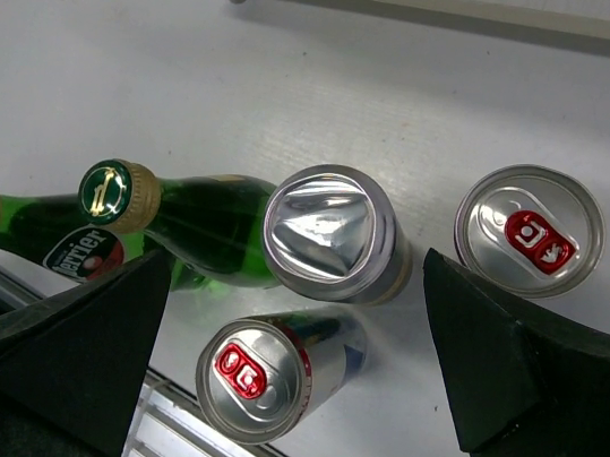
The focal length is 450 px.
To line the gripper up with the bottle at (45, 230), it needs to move thirteen centimetres to the left.
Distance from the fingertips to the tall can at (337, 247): three centimetres.
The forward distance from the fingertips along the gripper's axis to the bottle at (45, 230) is five centimetres.
